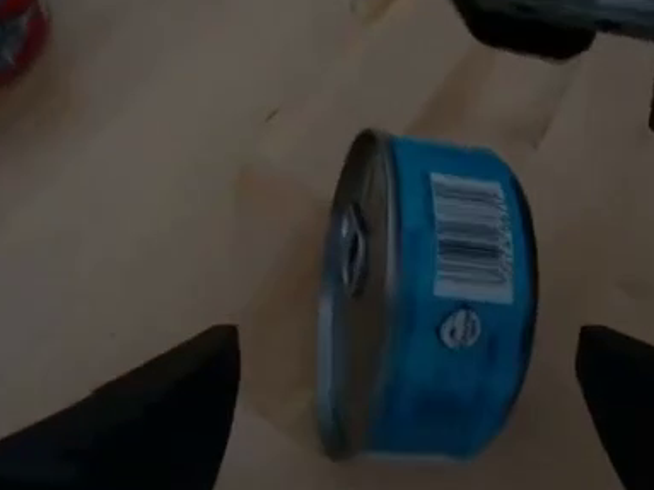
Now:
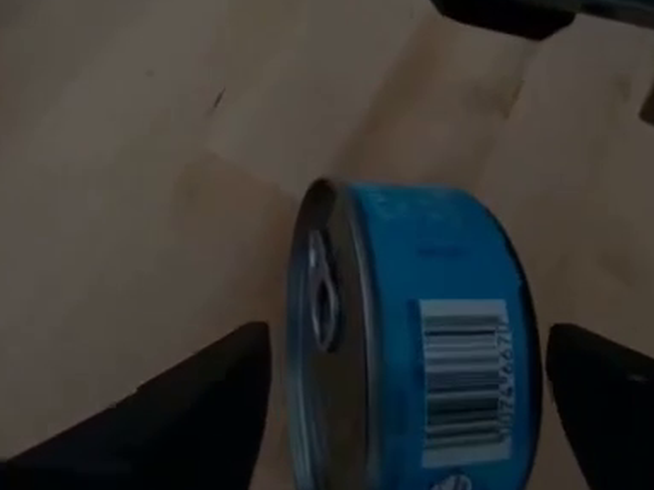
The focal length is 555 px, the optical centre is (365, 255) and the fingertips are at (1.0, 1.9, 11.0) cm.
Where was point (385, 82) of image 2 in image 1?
[425, 109]
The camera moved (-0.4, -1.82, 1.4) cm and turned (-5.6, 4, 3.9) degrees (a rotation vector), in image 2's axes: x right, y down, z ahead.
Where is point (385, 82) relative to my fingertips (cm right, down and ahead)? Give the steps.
Same point in image 1: (425, 109)
Lens distortion: small
With the camera's turn undone = (425, 109) rotated by (5.6, -4, -3.9) degrees = (375, 48)
Shift in y = 48 - 82 = -34 px
Pixels from centre = 48 - 255 = -207 px
Depth = (focal length · move down - pixels from centre · move ahead) / shift = (555 · (-1.82) - (-207) · 1.4) / (-34) = (-1010.1 - (-289.8)) / (-34) = -720.3 / (-34) = 21.2 cm
Right of the camera = (x - centre x) · depth / focal length = (385 - 365) · 21.2 / 555 = 0.8 cm
Down from the camera = (y - centre y) · depth / focal length = (82 - 255) · 21.2 / 555 = -6.6 cm
From the fingertips = (right, down, depth) - fingertips = (0.8, -6.6, 21.2) - (1.0, 1.9, 11.0) = (-0.2, -8.5, 10.2) cm
Between the fingers? no
